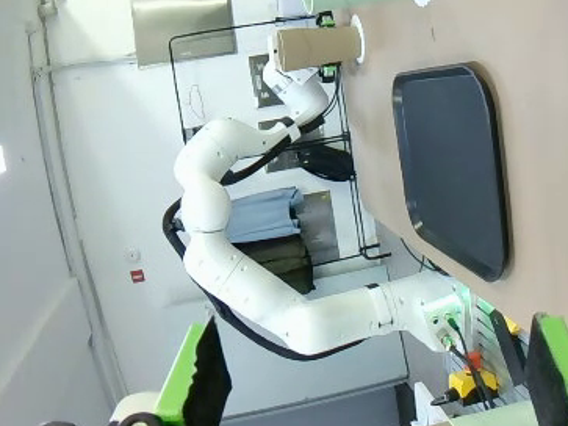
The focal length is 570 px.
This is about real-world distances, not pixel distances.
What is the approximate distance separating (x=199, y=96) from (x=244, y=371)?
8.024 ft

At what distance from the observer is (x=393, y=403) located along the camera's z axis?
5.350 m

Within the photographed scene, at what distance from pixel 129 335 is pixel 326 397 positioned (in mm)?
1874

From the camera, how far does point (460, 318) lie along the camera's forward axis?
112.9 cm

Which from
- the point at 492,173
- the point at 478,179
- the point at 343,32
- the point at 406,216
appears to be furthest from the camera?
the point at 343,32

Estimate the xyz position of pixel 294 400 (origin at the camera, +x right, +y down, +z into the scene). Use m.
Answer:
(0.069, 1.743, 5.105)

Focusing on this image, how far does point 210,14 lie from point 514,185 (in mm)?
4181

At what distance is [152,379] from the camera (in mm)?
4866

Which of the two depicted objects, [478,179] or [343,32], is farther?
[343,32]

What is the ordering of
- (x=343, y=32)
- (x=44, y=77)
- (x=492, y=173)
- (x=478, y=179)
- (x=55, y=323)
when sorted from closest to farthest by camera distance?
(x=492, y=173) < (x=478, y=179) < (x=343, y=32) < (x=55, y=323) < (x=44, y=77)

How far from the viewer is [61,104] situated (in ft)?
14.540

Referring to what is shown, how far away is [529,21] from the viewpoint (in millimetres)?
469

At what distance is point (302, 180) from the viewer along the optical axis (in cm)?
470.2

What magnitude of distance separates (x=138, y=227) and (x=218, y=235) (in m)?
3.541

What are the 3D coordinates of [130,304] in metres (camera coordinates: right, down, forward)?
(-1.333, 0.793, 4.753)

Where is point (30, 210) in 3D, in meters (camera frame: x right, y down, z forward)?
(-1.805, 0.007, 3.762)

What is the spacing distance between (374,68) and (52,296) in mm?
3559

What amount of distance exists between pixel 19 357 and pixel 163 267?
1753mm

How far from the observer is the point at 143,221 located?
15.200ft

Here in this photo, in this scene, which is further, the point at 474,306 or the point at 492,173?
the point at 474,306

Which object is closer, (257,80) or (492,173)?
(492,173)

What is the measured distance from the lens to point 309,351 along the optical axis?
113.8cm

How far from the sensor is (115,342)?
4806mm
